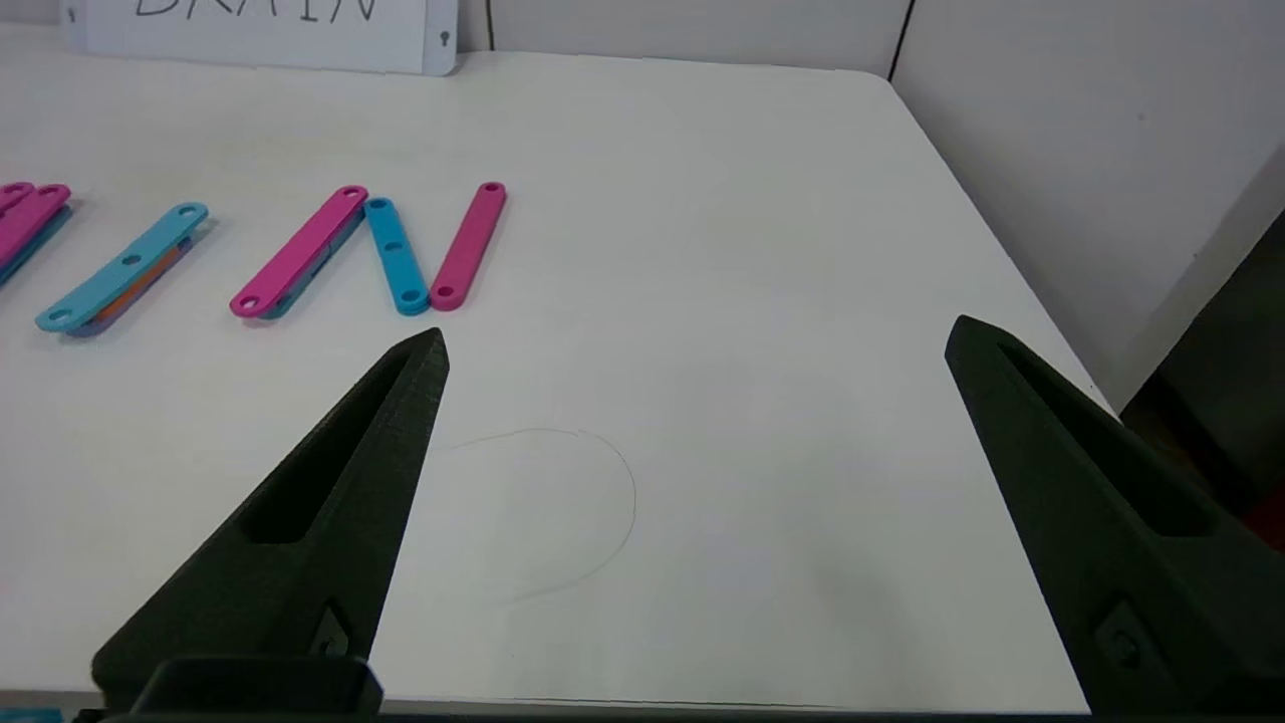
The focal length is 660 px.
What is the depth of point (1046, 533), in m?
0.095
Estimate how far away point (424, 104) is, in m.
0.539
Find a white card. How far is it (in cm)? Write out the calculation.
Position in the image: (260, 31)
Edge pixels: (66, 38), (456, 38)
Apparent size = 456 - 66 = 390 px
Physical size ≈ 34.5 cm
Depth = focal length · physical size / apparent size = 660 · 34.5 / 390 = 58.4 cm
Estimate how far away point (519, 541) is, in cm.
25.0
